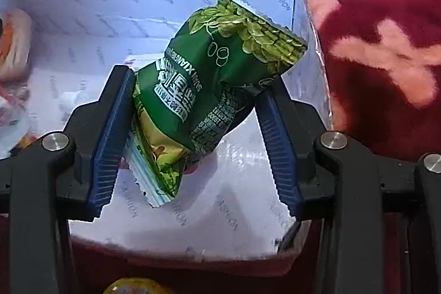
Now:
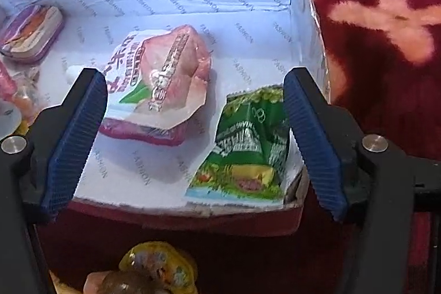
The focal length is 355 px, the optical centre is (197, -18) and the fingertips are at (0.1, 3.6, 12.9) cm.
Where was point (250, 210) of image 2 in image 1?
[244, 257]
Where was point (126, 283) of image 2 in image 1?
out of view
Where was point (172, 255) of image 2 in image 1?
[157, 292]
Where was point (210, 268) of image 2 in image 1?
out of view
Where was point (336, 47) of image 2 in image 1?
[337, 85]
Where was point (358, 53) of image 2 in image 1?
[360, 91]
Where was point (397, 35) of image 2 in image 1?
[399, 75]
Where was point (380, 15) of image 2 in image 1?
[382, 52]
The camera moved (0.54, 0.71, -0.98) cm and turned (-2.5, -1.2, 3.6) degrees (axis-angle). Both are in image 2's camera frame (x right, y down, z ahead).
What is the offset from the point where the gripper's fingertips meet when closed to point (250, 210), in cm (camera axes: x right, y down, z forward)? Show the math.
Match in image 1: (244, 257)
Lens distortion: too large to triangulate
Depth by eye: about 11.1 cm
Right of the camera: about 2.0 cm
Down from the camera: about 8.5 cm
From the fingertips = (right, down, depth) - fingertips = (2.0, 8.5, 11.1) - (0.1, 3.6, 12.9) = (1.9, 4.9, -1.8) cm
Would closing now pinch that exact spot? no
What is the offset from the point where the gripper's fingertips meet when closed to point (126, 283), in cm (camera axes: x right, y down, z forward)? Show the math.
Match in image 1: out of view, so can't triangulate
Depth by eye: about 12.5 cm
Right of the camera: about -3.5 cm
Down from the camera: about 14.8 cm
From the fingertips = (right, down, depth) - fingertips = (-3.5, 14.8, 12.5) - (0.1, 3.6, 12.9) = (-3.6, 11.2, -0.4) cm
Would closing now pinch that exact spot? no
